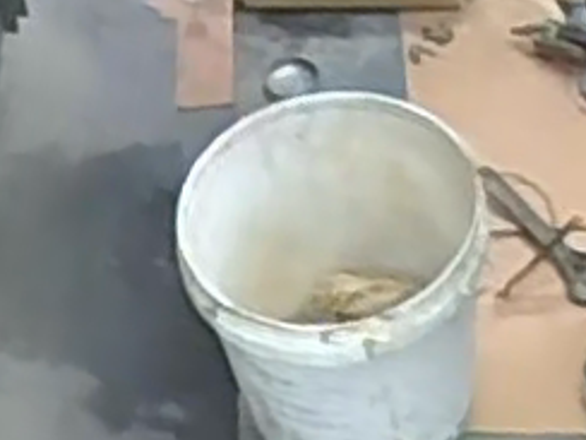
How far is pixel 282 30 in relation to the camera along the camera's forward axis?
225.5cm

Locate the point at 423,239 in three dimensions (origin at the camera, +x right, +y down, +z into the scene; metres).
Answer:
(0.161, 0.024, 1.850)

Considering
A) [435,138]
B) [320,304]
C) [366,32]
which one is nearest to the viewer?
[435,138]

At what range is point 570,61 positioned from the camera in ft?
6.805

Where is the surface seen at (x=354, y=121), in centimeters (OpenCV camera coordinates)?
(6.8, -10.9, 166.9)

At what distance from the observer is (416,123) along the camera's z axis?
1.614 meters

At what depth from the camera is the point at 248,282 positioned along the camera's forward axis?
1776 millimetres

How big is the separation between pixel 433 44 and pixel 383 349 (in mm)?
821

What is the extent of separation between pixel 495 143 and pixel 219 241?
46.2 cm

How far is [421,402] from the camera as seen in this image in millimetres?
1613

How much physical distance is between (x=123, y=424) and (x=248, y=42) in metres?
0.765

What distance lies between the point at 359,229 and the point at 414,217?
76 millimetres

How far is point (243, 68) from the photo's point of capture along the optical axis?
2276 millimetres

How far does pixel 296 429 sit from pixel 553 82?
697 mm

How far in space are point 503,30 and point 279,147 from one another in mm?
613

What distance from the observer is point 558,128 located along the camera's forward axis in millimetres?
2010

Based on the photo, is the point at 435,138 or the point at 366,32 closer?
the point at 435,138

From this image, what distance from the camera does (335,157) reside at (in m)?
1.772

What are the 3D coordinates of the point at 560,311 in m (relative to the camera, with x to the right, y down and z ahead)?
(0.334, 0.115, 1.864)

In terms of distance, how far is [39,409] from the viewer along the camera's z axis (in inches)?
105.71

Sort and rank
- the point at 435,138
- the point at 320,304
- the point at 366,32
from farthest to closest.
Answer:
the point at 366,32
the point at 320,304
the point at 435,138
